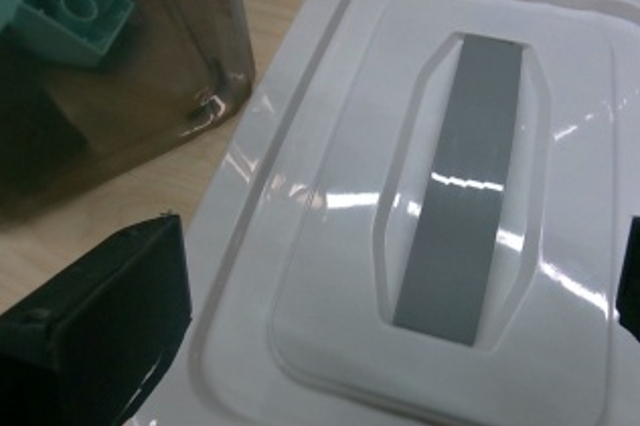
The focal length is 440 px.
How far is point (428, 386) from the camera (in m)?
0.121
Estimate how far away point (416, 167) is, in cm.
15.5
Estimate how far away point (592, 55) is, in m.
0.184
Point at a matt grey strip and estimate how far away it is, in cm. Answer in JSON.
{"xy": [460, 187], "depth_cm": 14.8}
